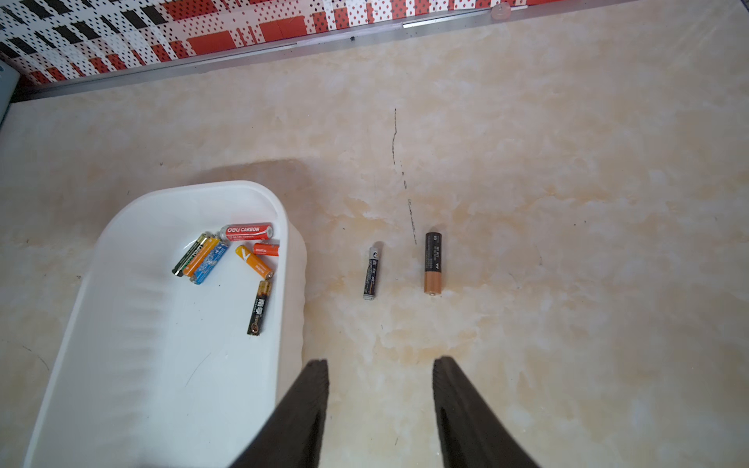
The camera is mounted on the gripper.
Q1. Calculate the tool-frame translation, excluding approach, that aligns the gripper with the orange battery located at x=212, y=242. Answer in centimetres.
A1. In the gripper's frame, pointing the fingers straight at the orange battery located at x=212, y=242 calls for a shift of 16.4 cm to the left and 3.6 cm down.

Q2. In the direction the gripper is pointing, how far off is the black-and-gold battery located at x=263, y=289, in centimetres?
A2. 12.7 cm or so.

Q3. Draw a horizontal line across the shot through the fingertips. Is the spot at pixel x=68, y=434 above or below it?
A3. In the shot, the spot at pixel x=68, y=434 is below the fingertips.

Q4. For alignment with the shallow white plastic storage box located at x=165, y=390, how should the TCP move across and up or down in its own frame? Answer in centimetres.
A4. Move the gripper 18.4 cm to the left and 12.9 cm down.

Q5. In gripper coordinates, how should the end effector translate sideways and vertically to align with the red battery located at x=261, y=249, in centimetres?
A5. The sideways and vertical offset from the gripper's axis to the red battery located at x=261, y=249 is 11.1 cm to the left and 3.7 cm down.

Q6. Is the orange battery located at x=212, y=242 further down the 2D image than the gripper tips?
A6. No.

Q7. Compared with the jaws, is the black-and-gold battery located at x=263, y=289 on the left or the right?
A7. Pretty sure it's left.

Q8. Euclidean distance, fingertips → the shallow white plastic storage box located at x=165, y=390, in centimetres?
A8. I estimate 23.9 cm.

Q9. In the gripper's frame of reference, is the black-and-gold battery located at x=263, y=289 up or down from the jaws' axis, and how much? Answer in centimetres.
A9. In gripper coordinates, the vertical correction needed to align with the black-and-gold battery located at x=263, y=289 is 6.3 cm down.

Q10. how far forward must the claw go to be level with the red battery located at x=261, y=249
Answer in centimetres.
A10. Estimated 15.1 cm.

